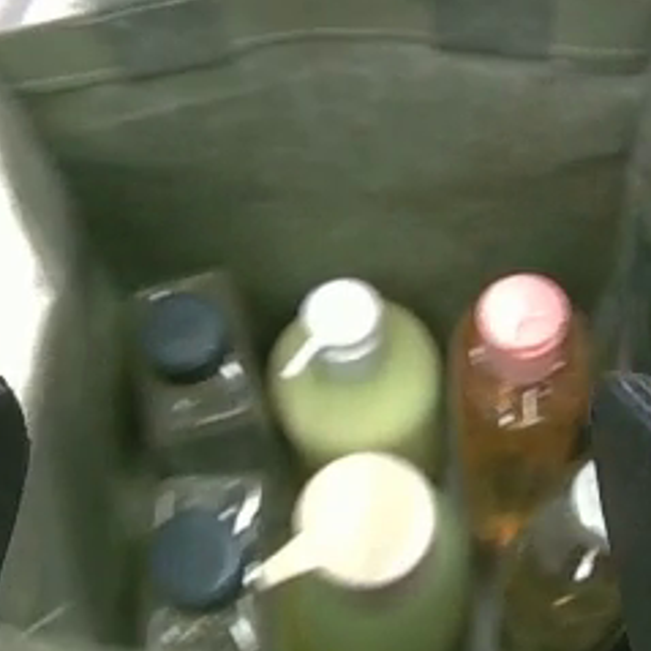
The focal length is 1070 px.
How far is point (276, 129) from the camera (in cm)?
40.4
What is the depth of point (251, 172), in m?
0.43
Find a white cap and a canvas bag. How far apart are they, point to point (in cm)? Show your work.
White cap: at (339, 311), depth ≈ 42.9 cm
Canvas bag: at (437, 134), depth ≈ 40.2 cm
Gap in the image plane ≈ 7.7 cm
Depth gap = 42.9 - 40.2 = 2.7 cm
Straight-line distance = √(gap in the image plane² + depth gap²) = √(7.7² + 2.7²) = 8.2 cm
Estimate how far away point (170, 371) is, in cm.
41.3
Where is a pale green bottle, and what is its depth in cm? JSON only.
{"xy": [358, 385], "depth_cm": 45.4}
